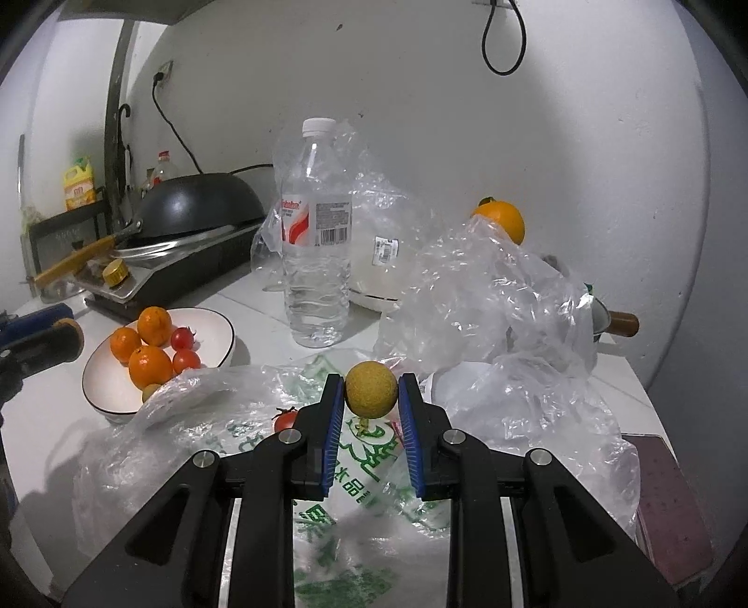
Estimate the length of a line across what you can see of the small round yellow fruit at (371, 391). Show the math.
Actual span: about 2.5 cm
Edges: (371, 361), (371, 419)
Span in the image = 419 - 361 = 58 px
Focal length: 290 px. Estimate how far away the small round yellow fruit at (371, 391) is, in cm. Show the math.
Distance = focal length * actual span / span in the image = 290 * 2.5 / 58 = 12.5 cm
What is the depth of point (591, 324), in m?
0.13
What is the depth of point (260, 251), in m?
0.39
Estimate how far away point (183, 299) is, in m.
0.39
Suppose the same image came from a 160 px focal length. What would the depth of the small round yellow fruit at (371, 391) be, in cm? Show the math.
Distance = focal length * actual span / span in the image = 160 * 2.5 / 58 = 6.9 cm
